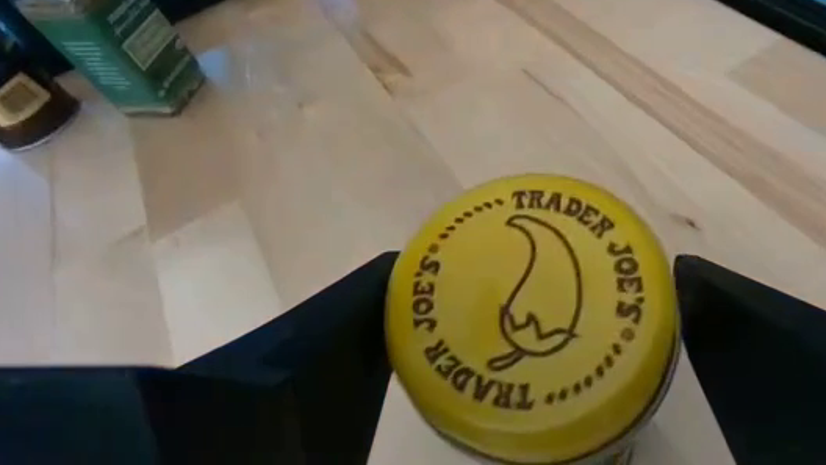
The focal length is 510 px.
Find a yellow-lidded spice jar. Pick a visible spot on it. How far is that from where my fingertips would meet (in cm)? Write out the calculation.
Where the fingertips would meet: pixel (527, 277), depth ~ 11.0 cm
Yellow-lidded spice jar: pixel (531, 315), depth ~ 7.8 cm
Ahead = object depth - fingertip depth = 7.8 - 11.0 = -3.2 cm
Right of the fingertips ~ -0.2 cm
Down from the fingertips ~ 0.0 cm
Distance = sqrt(ahead**2 + right**2 + down**2) = sqrt((-3.2)**2 + (-0.2)**2 + 0.0**2) = 3.2 cm
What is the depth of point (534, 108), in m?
0.258
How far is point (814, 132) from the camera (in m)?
0.221
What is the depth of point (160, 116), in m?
0.305
